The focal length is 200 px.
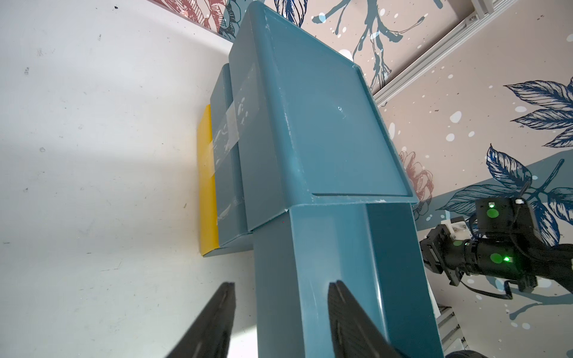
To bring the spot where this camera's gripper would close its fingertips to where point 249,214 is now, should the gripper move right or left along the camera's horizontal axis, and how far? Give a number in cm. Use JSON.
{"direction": "left", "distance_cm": 3.0}

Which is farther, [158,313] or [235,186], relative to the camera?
[158,313]

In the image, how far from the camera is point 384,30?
64.8 cm

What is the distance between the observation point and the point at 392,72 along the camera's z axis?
0.807 meters

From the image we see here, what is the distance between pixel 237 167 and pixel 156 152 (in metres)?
0.181

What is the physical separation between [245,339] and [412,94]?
881 millimetres

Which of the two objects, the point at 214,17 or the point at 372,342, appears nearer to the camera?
the point at 372,342

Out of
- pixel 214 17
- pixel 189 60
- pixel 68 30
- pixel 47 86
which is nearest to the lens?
pixel 47 86

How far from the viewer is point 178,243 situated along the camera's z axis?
27.8cm

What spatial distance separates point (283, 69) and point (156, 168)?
0.234 metres

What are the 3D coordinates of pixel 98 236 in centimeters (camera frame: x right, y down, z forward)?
(-21.7, 6.7, 23.5)

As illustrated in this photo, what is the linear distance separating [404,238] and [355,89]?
7.60 inches

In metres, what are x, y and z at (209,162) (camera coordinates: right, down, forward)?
(-0.103, -0.017, 0.280)

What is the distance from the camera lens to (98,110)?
0.288 m

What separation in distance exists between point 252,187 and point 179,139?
231mm

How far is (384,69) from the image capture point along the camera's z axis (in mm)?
784

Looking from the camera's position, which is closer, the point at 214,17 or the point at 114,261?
the point at 114,261

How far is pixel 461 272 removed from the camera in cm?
39.5

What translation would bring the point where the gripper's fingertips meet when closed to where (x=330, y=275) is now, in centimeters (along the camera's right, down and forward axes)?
(5.5, 6.0, 14.0)

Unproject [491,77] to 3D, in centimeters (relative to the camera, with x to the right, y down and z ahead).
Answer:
(61.0, -26.7, 58.4)

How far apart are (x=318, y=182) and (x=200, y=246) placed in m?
0.219

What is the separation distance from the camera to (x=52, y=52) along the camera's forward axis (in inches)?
11.19

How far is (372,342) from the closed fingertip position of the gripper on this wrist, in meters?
0.044

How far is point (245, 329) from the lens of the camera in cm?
28.2

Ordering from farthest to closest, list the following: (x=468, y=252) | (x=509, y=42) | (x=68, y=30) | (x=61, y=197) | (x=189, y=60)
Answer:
(x=509, y=42), (x=189, y=60), (x=468, y=252), (x=68, y=30), (x=61, y=197)

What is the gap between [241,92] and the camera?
214 mm

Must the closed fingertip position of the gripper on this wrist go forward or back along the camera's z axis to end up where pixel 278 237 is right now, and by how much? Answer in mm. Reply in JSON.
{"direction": "forward", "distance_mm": 58}
